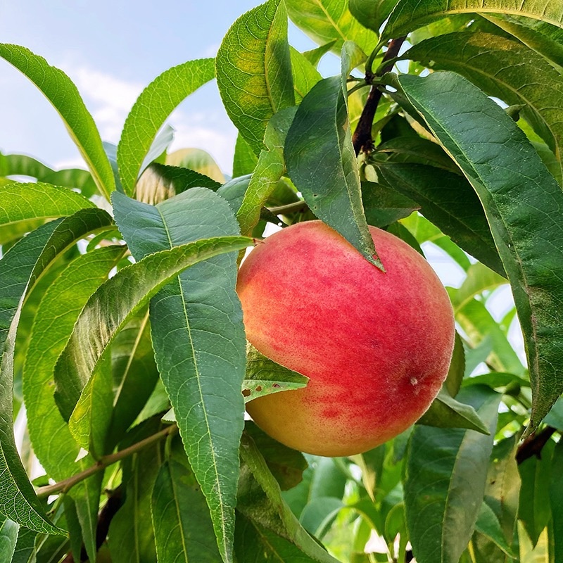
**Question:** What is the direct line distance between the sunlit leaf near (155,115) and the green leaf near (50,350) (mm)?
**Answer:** It's about 112 mm.

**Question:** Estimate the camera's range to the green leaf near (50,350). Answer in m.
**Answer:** 0.378 m from the camera.

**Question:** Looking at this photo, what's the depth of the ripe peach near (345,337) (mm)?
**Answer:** The camera is 323 mm from the ripe peach near (345,337).

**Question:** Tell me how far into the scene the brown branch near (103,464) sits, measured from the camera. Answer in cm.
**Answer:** That's 38.9 cm.

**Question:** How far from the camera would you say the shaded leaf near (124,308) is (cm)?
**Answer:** Estimated at 29.7 cm.

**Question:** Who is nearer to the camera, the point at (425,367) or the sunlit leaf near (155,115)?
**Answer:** Closer: the point at (425,367)

